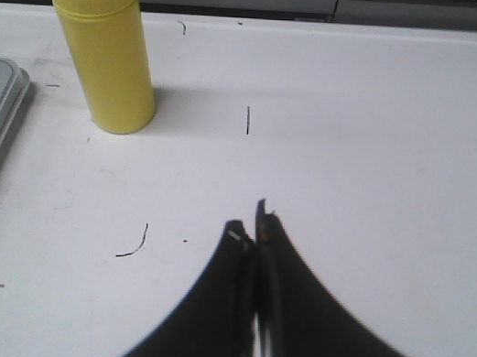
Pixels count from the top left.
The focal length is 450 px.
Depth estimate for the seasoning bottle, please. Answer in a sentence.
It's roughly 345 millimetres from the lens.
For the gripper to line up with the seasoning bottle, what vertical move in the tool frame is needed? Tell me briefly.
Target offset 13 millimetres up.
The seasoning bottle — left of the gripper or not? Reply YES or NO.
YES
